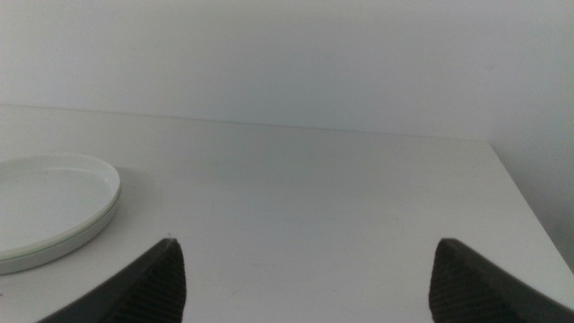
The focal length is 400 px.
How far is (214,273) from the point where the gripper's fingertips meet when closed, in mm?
256

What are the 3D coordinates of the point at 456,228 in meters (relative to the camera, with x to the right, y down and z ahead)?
(0.185, 0.069, 0.431)

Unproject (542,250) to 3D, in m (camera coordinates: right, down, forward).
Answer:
(0.258, 0.086, 0.402)

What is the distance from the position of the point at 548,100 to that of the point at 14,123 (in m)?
0.806

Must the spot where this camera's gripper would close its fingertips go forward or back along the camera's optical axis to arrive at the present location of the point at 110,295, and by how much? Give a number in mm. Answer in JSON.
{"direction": "back", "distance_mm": 35}

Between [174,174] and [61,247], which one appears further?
[174,174]

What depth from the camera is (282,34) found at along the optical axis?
59.6 centimetres

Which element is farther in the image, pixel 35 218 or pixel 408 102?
pixel 408 102

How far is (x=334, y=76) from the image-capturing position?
0.616 m

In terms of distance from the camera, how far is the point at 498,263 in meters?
0.383

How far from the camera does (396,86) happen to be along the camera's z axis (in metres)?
0.613

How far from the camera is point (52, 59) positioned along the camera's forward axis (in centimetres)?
65.5

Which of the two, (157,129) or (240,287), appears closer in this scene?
(240,287)

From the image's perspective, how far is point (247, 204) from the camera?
0.458m

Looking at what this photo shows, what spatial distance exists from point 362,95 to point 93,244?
42.6cm

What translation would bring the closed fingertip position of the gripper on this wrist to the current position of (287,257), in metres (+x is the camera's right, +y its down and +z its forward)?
(-0.001, 0.056, 0.262)

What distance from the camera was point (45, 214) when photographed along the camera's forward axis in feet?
1.357

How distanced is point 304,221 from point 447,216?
16.1 cm

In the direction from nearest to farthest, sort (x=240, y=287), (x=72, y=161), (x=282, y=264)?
(x=240, y=287) → (x=282, y=264) → (x=72, y=161)

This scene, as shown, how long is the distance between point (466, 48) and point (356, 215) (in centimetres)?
31.4

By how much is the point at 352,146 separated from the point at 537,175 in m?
0.307

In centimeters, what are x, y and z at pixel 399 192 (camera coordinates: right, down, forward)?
(14.4, 3.5, 49.3)

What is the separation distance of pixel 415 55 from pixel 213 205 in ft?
1.195

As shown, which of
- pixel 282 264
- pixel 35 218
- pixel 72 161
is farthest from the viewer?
pixel 72 161

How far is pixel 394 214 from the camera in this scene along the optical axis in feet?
1.469

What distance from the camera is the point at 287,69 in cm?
61.8

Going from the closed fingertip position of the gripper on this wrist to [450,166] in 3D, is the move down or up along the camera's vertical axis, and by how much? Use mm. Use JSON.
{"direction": "up", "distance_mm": 28}
